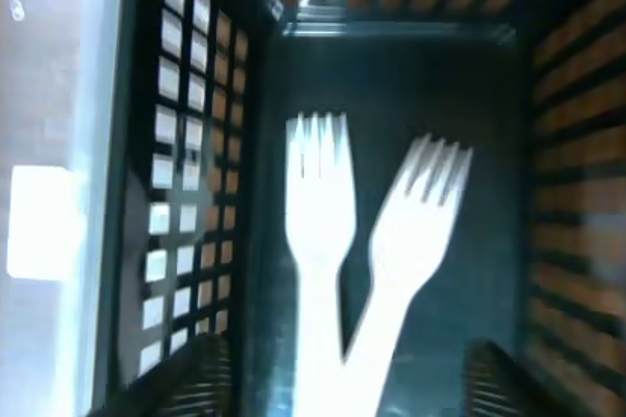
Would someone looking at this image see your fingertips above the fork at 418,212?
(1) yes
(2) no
(2)

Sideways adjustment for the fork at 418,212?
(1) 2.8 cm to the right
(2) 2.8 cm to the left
(1)

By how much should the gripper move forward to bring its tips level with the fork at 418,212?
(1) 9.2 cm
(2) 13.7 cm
(1)

